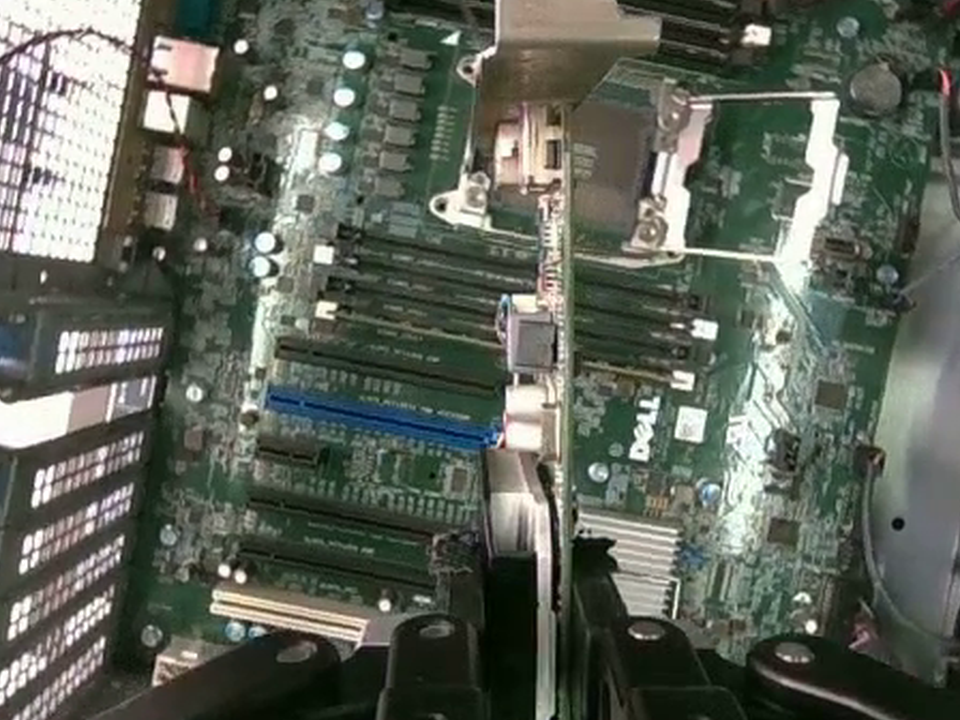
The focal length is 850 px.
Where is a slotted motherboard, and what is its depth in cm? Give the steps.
Pixel: (343, 262)
Endpoints: (164, 261), (885, 365)
Size in pixels = sqrt((885 - 164)^2 + (365 - 261)^2) = 728 px
Physical size: about 29.0 cm
Distance = focal length * physical size / size in pixels = 850 * 29.0 / 728 = 33.9 cm
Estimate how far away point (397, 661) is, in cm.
10.0
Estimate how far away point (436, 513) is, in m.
0.34
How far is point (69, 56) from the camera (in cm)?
25.5
